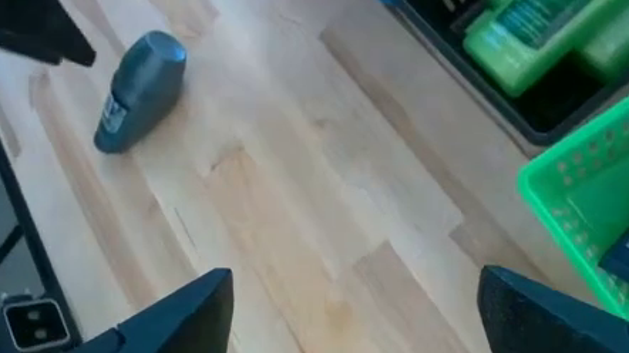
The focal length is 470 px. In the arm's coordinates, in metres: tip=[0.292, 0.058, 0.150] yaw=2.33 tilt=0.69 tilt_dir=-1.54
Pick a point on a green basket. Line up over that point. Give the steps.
Green basket: at (591, 182)
Spot straight below the gripper: (500, 270)
Error right in the image ≈ 0.044 m
Error up in the image ≈ 0.042 m
Image right, in the arm's axes = (cos(yaw), sin(yaw)) = (cos(2.33), sin(2.33)) = (-0.688, 0.725)
Image up, in the arm's axes = (-sin(yaw), cos(yaw)) = (-0.725, -0.688)
Move = error right × image right + error up × image up = 0.044 × (-0.688, 0.725) + 0.042 × (-0.725, -0.688) = (-0.061, 0.003) m
Target = tip + move = (0.292, 0.058) + (-0.061, 0.003) = (0.231, 0.061) m
Distance to move = √((-0.061)² + 0.003²) = 0.061 m
Lined up before moving (within 0.02 m)? 0.061 ≥ 0.02, so no
